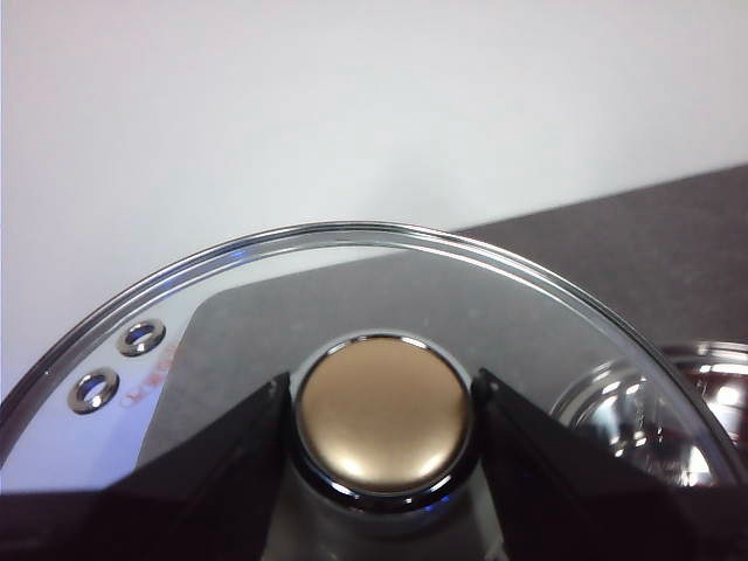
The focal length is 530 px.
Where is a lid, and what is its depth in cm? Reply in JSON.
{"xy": [167, 355], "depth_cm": 17.9}
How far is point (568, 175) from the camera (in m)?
0.829
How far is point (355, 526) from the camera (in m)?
0.111
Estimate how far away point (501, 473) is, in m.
0.105
